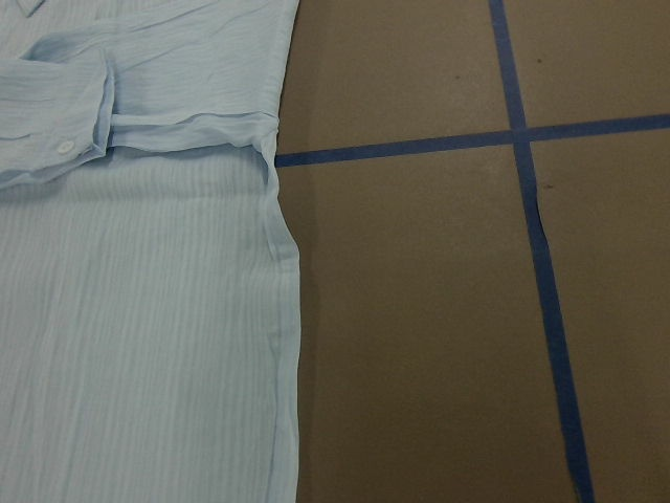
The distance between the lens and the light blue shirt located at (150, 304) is 30.2 cm.
